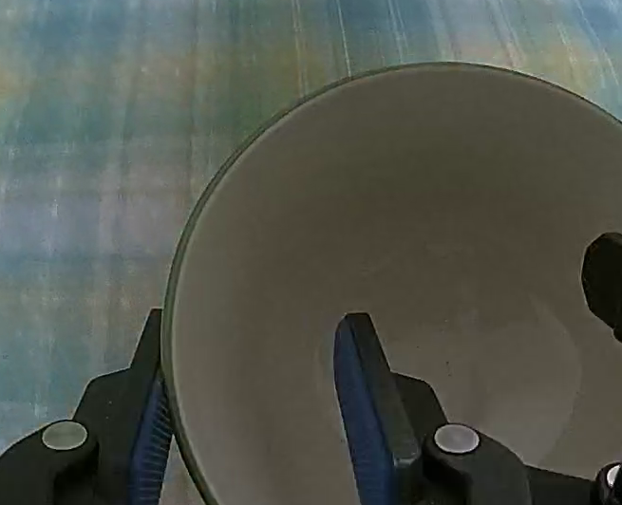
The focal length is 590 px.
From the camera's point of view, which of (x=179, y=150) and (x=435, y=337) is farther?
(x=179, y=150)

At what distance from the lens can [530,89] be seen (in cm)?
12.8

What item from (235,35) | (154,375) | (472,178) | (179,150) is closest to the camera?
(154,375)

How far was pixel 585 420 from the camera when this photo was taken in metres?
0.134

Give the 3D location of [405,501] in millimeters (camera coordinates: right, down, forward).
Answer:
(13, 34, 74)

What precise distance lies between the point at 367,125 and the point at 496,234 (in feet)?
0.152

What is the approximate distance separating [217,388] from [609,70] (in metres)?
0.313

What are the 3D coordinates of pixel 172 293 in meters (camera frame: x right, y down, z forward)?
(-0.025, 0.008, 0.103)

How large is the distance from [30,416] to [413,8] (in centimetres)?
29.4

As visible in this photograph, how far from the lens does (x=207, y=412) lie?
0.099 metres

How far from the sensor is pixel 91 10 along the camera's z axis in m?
0.304

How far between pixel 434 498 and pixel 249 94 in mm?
245

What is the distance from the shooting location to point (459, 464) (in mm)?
74

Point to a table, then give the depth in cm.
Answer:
[80, 44], 29.5 cm

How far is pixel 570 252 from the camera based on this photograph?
14.0cm

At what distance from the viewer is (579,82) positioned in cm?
30.3

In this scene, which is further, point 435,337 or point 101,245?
point 101,245

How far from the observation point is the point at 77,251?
0.250 meters
